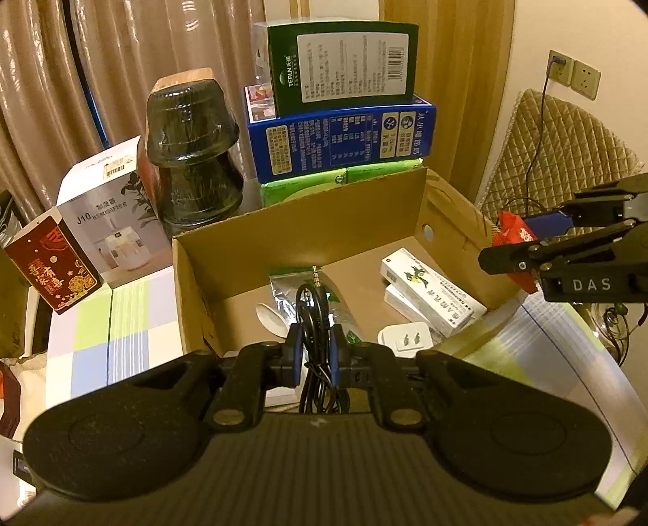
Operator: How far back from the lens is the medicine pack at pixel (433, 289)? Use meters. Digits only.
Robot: 0.334
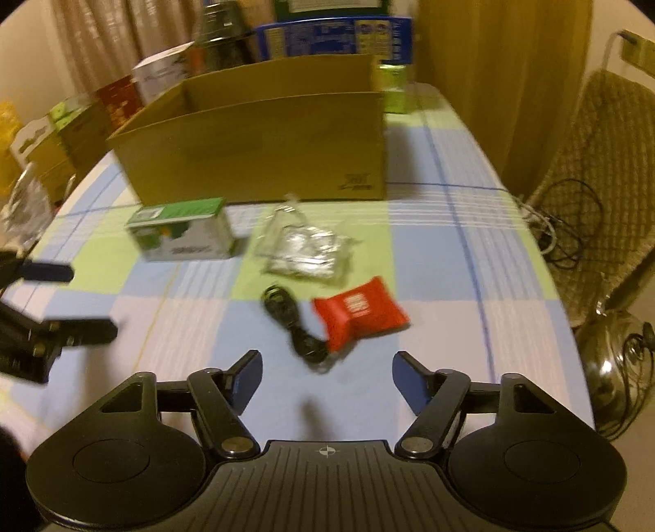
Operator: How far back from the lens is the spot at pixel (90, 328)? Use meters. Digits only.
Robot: 0.149
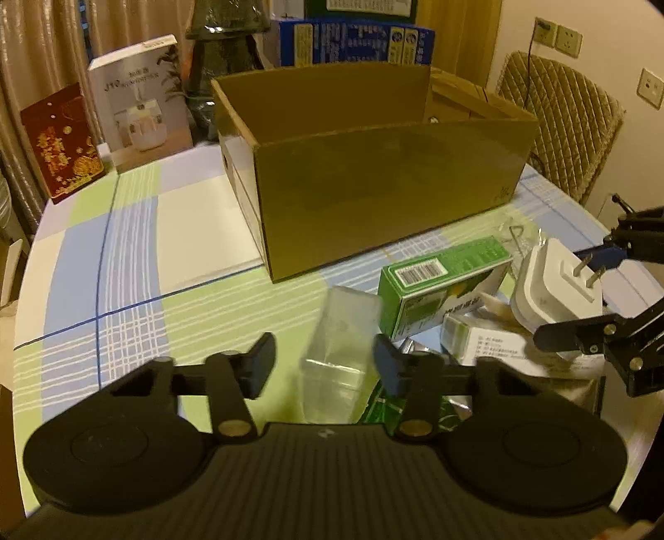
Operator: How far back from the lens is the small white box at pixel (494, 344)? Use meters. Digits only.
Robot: 0.167
